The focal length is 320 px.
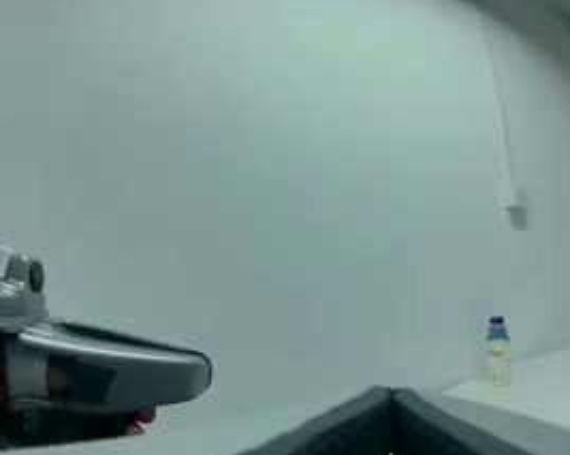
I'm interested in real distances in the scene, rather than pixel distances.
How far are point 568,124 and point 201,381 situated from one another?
1.754 meters

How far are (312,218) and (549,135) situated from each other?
1.146 meters

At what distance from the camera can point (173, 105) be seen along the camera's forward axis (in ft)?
2.461

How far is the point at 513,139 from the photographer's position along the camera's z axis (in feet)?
3.213

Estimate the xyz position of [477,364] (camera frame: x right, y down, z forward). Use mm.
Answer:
(565, 434, 821)

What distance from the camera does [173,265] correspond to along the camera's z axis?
70.8 cm

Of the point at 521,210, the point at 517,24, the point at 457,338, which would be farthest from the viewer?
the point at 517,24

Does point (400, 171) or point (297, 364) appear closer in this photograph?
point (297, 364)

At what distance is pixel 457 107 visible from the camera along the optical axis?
3.062 ft

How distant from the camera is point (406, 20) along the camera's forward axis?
3.078 feet

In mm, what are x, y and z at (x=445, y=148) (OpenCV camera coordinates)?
(485, -253, 898)

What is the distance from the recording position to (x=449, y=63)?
0.955m

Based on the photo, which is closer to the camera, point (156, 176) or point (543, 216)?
point (156, 176)

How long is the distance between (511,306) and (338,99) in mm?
872

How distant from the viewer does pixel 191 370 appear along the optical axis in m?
0.180

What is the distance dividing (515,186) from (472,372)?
0.649m

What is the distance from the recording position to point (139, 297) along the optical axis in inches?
26.94

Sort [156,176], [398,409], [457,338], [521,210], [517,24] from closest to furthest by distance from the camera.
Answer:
[398,409], [156,176], [457,338], [521,210], [517,24]

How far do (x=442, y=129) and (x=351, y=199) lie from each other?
0.414 m

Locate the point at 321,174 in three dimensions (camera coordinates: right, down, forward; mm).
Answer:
(87, -133, 801)

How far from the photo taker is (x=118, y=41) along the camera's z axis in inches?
29.14

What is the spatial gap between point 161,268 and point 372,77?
0.745 meters

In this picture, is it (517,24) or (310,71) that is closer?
(310,71)
